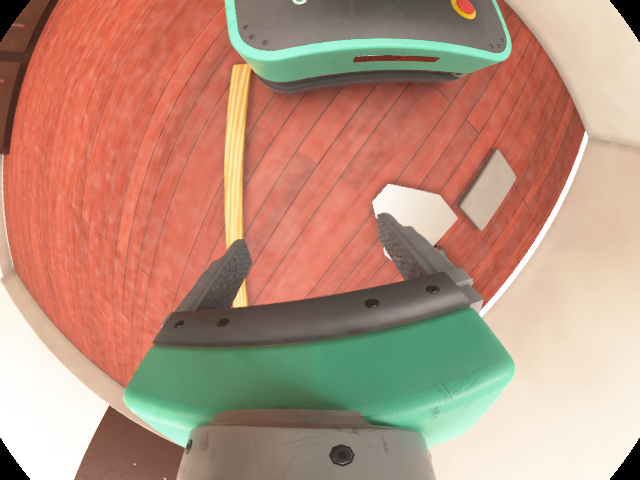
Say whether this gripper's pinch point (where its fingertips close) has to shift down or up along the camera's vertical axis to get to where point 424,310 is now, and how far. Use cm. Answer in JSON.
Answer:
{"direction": "down", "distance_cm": 2.1}

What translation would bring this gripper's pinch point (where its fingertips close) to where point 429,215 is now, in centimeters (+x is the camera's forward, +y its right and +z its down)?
(36.4, 29.6, -6.4)

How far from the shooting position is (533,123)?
1.443 feet

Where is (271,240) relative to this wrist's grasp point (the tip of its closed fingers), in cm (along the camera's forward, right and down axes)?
(39.6, -12.0, 0.2)

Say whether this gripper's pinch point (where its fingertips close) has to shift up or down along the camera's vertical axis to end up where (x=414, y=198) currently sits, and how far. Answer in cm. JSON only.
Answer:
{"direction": "up", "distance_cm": 10.4}

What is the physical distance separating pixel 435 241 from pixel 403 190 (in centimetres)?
18.4

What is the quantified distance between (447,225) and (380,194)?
0.738 ft

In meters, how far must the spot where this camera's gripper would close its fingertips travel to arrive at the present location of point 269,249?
0.43

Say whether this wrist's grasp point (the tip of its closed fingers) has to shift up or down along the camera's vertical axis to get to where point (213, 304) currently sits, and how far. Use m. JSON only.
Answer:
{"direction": "down", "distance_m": 0.037}

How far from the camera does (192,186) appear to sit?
0.52 metres

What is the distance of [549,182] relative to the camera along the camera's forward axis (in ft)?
1.68

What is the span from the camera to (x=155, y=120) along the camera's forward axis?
44.3cm

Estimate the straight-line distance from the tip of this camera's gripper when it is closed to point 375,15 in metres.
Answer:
0.31

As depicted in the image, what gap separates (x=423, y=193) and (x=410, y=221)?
0.264 ft

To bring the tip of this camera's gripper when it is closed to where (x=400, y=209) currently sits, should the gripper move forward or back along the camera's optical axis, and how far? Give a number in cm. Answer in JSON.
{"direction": "forward", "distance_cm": 35.5}

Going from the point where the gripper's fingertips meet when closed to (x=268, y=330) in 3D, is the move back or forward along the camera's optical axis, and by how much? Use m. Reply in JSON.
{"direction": "back", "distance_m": 0.122}

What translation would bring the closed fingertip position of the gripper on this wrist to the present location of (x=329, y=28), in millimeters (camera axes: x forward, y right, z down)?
(15, 19, -270)

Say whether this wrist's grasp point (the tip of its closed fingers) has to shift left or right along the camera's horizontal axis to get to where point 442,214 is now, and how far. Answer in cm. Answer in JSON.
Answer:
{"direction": "right", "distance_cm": 33.8}

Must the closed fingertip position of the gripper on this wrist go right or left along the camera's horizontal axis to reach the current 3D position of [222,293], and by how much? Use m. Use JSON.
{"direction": "left", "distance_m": 0.053}

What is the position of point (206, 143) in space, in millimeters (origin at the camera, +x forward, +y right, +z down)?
(481, -283, -241)
